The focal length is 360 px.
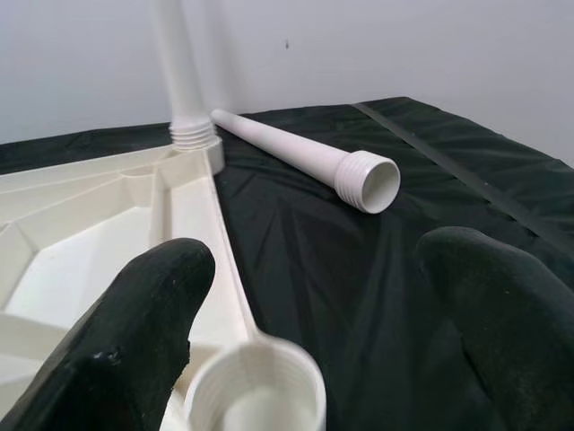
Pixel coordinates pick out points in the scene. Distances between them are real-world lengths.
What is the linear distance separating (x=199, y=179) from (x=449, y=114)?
0.402m

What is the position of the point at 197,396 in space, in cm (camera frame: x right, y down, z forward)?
(-4.0, 8.3, 16.2)

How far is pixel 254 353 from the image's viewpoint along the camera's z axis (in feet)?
0.598

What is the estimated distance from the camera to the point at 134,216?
0.365m

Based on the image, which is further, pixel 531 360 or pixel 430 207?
pixel 430 207

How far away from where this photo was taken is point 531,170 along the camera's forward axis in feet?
1.259

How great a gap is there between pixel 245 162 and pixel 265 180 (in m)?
0.062

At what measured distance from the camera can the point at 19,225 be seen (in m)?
0.319

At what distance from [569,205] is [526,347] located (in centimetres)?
33.4

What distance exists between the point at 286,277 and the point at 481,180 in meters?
0.243

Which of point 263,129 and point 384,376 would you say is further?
point 263,129

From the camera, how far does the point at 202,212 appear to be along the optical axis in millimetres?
350

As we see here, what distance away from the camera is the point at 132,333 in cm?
6.1

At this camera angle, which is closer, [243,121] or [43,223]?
[43,223]

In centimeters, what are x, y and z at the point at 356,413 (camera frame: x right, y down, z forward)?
(3.4, 9.9, 17.6)

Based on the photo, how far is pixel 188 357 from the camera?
0.278ft

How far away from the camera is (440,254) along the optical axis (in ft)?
0.300

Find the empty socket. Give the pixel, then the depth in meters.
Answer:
(256,391), 0.185 meters
